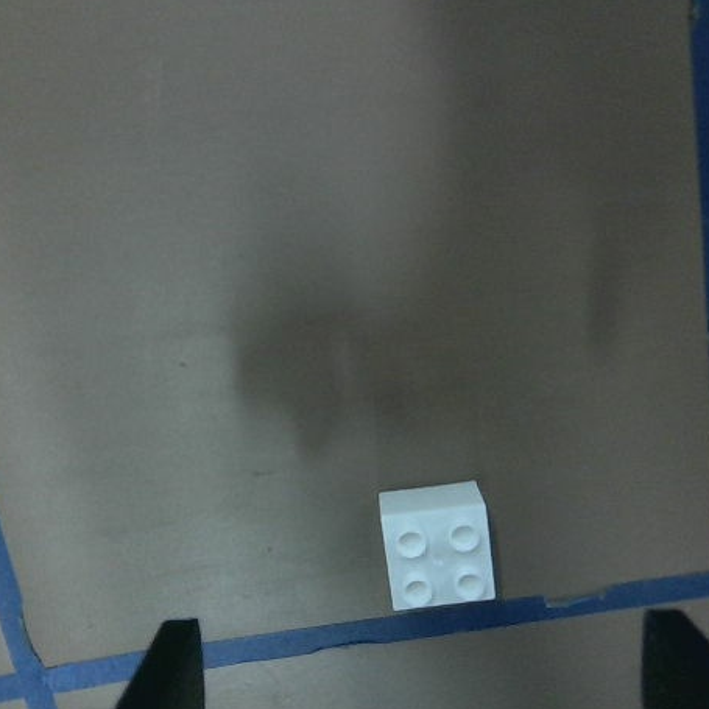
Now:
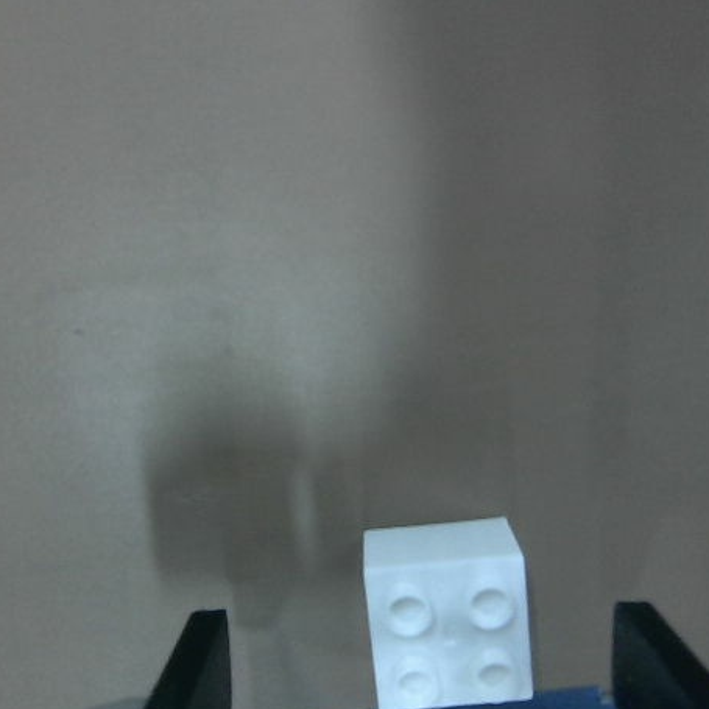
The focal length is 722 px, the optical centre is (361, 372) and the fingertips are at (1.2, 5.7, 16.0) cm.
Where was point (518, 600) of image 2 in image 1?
[482, 533]
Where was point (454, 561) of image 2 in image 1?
[440, 509]
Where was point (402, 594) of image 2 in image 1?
[407, 531]
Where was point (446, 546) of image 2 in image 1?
[434, 500]
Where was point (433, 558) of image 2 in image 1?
[426, 508]
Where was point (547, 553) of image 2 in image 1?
[504, 504]
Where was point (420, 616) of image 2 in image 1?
[419, 545]
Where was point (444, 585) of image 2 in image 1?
[434, 524]
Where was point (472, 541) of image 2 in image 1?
[452, 496]
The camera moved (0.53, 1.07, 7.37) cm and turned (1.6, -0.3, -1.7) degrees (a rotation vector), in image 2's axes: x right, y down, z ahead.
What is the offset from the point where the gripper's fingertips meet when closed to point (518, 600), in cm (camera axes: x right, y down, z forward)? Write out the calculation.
Same point in image 1: (482, 533)
Lens distortion: small
With the camera's turn undone = (482, 533) rotated by (-1.6, 0.3, 1.7) degrees = (482, 558)
Disparity in y = 558 - 600 = -42 px
Pixels from centre = 558 - 372 = 186 px
Depth = (focal length * move down - pixels from centre * move ahead) / disparity = (722 * 1.07 - 186 * 7.37) / (-42) = (772.54 - 1370.82) / (-42) = -598.28 / (-42) = 14.2 cm
Right of the camera = (x - centre x) * depth / focal length = (518 - 361) * 14.2 / 722 = 3.1 cm
Down from the camera = (y - centre y) * depth / focal length = (600 - 372) * 14.2 / 722 = 4.5 cm
Offset = (right, down, depth) - fingertips = (3.1, 4.5, 14.2) - (1.2, 5.7, 16.0) = (1.9, -1.2, -1.8) cm
Between the fingers? maybe
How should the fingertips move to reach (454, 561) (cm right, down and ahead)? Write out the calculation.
Same point in image 1: (440, 509)
Lens distortion: small
With the camera's turn undone = (440, 509) rotated by (-1.6, 0.3, 1.7) degrees = (440, 532)
Disparity in y = 532 - 561 = -29 px
Pixels from centre = 532 - 372 = 160 px
Depth = (focal length * move down - pixels from centre * move ahead) / disparity = (722 * 1.07 - 160 * 7.37) / (-29) = (772.54 - 1179.2) / (-29) = -406.66 / (-29) = 14.0 cm
Right of the camera = (x - centre x) * depth / focal length = (454 - 361) * 14.0 / 722 = 1.8 cm
Down from the camera = (y - centre y) * depth / focal length = (561 - 372) * 14.0 / 722 = 3.7 cm
Offset = (right, down, depth) - fingertips = (1.8, 3.7, 14.0) - (1.2, 5.7, 16.0) = (0.6, -2.0, -2.0) cm
Between the fingers? no
